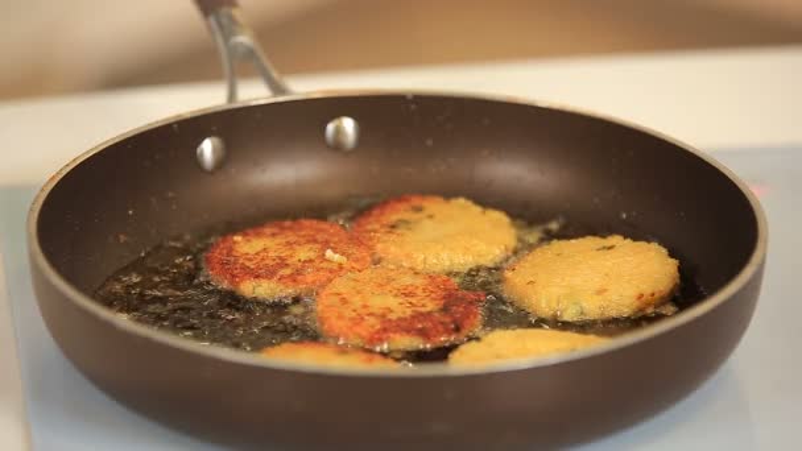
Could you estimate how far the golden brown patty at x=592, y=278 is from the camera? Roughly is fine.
Approx. 715 mm.
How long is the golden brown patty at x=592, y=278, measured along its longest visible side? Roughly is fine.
Approx. 70 mm.
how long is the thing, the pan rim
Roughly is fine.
Approx. 246 mm.
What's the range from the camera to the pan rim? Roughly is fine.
Approx. 565 mm.
